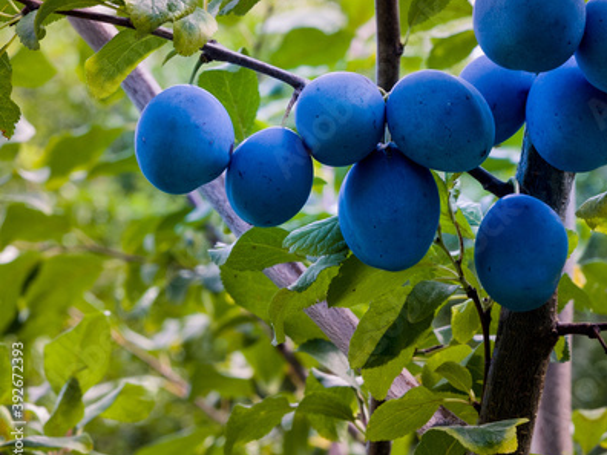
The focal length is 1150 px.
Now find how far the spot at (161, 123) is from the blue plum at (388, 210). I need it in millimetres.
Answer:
About 85 millimetres apart.
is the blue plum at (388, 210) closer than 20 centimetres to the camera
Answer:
No
